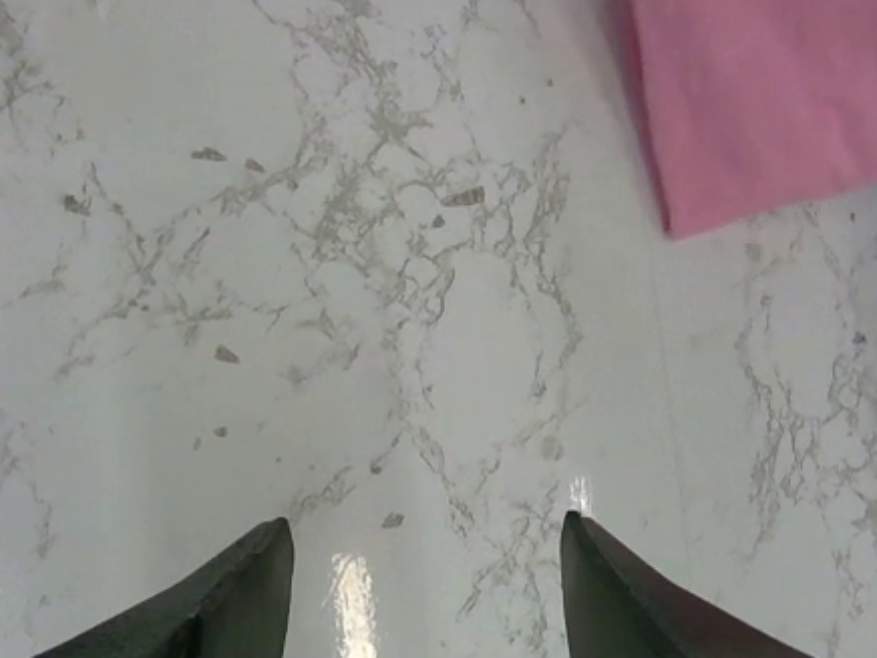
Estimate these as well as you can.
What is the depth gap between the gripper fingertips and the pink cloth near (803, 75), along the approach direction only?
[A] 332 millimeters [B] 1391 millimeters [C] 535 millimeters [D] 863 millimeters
[A]
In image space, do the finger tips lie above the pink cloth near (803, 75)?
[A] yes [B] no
[B]
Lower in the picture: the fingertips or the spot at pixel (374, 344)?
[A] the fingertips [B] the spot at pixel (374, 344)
[A]
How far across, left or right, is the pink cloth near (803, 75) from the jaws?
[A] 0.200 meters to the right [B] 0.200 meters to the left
[A]
